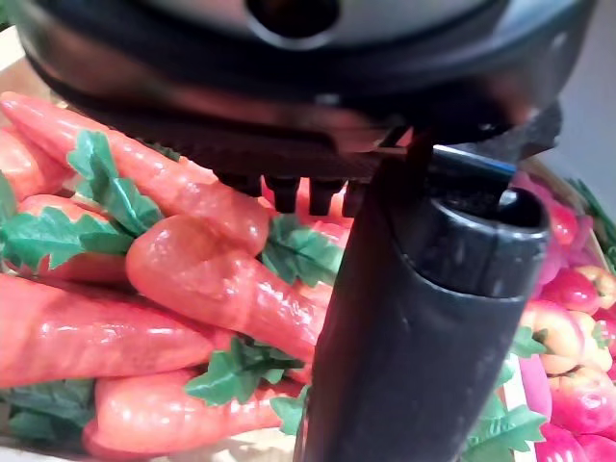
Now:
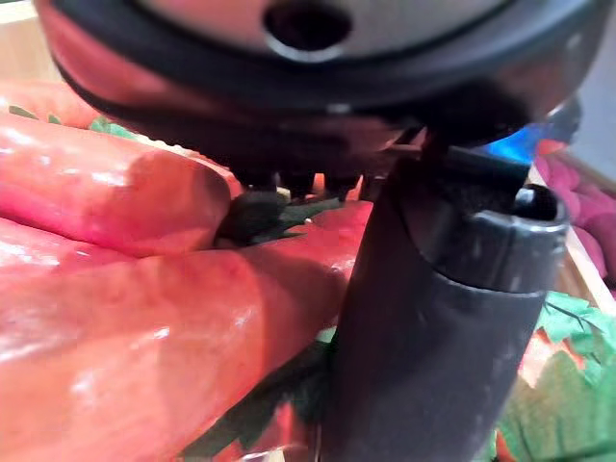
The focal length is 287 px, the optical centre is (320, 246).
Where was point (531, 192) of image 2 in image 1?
on the gripper
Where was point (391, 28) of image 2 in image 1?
moved
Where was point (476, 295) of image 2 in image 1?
moved
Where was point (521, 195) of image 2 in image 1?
on the gripper
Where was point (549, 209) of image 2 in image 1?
on the gripper
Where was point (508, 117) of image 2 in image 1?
on the gripper
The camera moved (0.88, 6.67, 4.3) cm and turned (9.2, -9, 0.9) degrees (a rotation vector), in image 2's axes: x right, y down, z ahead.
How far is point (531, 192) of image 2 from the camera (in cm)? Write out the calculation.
Match in image 1: it moves with the camera, so can't triangulate
Depth: about 4.8 cm
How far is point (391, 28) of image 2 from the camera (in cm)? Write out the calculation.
Match in image 1: it moved, so can't triangulate
Depth: about 3.7 cm
